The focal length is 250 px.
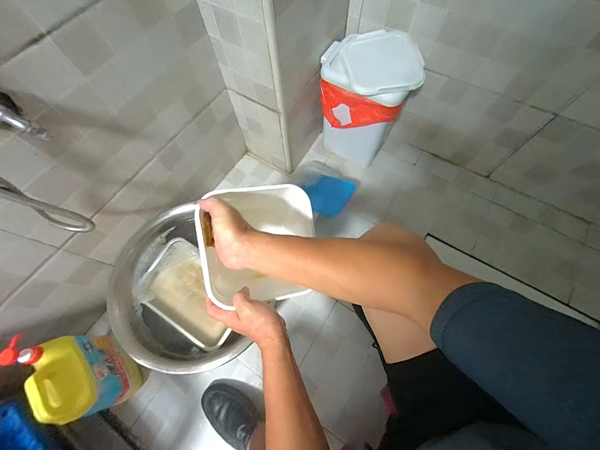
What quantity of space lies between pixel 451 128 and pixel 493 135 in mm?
125

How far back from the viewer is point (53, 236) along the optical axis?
0.56 meters

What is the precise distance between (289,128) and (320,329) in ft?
2.09

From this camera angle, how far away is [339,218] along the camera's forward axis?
842mm

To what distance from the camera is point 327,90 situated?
2.454 feet

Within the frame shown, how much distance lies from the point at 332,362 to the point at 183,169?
29.23 inches

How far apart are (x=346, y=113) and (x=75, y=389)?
97.1 cm

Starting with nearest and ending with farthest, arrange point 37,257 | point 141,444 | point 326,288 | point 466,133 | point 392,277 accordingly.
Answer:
point 392,277
point 326,288
point 37,257
point 141,444
point 466,133

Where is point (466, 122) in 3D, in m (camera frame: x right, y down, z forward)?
(0.530, -0.325, 0.804)

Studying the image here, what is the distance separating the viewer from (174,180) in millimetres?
780

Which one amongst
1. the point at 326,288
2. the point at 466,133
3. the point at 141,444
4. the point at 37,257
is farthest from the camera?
the point at 466,133

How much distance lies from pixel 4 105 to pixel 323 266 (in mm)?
540

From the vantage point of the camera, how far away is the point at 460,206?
0.90 meters

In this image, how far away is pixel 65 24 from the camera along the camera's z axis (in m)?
0.41

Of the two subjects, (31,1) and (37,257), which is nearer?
(31,1)

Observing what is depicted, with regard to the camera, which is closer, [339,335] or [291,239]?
[291,239]

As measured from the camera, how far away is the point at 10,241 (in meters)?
0.49

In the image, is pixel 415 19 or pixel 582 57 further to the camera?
pixel 415 19

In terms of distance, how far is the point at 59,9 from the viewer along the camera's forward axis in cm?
39.6

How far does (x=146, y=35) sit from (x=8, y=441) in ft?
2.92

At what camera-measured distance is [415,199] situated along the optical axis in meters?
0.94

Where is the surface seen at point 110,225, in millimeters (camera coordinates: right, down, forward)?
(-491, 1, 656)

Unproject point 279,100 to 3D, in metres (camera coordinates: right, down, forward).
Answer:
(-0.056, -0.334, 0.677)
